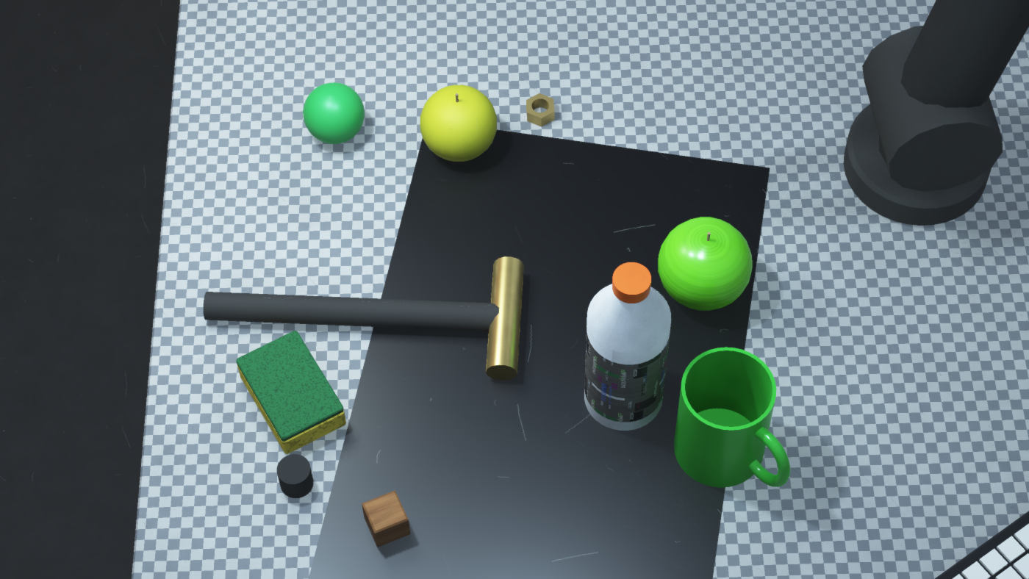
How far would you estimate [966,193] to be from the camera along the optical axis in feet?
5.701

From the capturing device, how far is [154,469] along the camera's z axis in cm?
163.9

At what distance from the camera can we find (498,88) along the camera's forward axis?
185.0 cm

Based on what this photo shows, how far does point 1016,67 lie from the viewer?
1857 mm

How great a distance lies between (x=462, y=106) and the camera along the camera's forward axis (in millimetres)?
1757

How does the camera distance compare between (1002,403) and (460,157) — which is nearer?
(1002,403)

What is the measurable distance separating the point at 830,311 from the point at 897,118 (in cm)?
17.8

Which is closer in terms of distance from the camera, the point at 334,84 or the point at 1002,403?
the point at 1002,403

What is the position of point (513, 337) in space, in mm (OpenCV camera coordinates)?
(-1, 41, 1676)

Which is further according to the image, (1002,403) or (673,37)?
(673,37)

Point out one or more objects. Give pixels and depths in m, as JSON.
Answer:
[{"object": "hammer", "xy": [396, 314], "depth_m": 1.690}, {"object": "nut", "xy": [542, 103], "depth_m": 1.832}]

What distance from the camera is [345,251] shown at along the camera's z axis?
1753 mm

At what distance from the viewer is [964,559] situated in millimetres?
1571

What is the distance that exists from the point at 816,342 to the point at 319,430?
437 millimetres

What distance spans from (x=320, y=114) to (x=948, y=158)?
56.1 cm

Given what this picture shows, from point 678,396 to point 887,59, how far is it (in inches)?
13.73

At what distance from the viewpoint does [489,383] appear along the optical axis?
5.507 ft

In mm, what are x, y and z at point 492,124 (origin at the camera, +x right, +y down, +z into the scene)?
(-20, -150, 1771)
